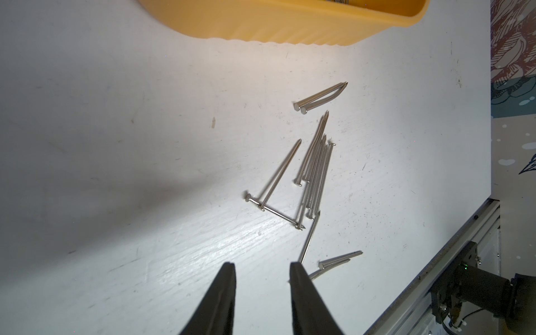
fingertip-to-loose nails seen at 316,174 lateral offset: Right by 5.2 centimetres
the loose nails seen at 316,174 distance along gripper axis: 10.6 centimetres
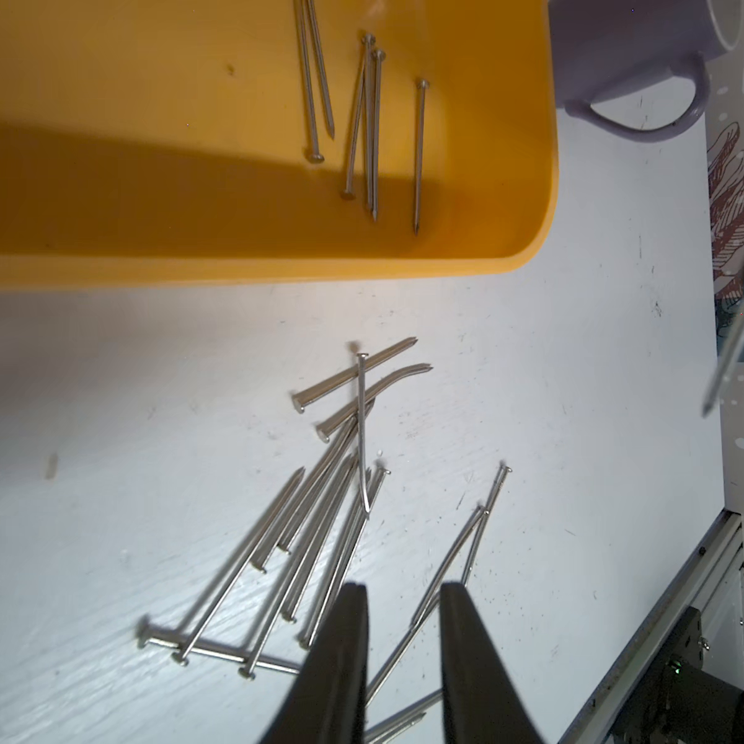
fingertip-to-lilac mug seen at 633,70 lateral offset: Right by 13.7 centimetres
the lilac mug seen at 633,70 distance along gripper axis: 23.8 centimetres
